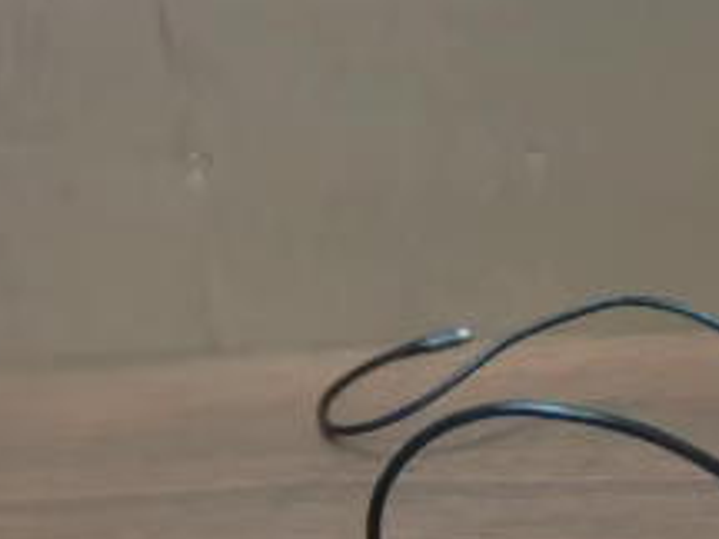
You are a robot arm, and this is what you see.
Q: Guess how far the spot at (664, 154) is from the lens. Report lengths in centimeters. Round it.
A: 59 cm
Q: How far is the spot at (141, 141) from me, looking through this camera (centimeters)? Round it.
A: 63 cm
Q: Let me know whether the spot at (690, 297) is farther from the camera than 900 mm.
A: No
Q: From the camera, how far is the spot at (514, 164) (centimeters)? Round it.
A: 60 cm
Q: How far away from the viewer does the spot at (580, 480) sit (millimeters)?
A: 476 mm
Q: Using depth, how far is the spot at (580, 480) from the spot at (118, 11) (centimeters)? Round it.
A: 35 cm
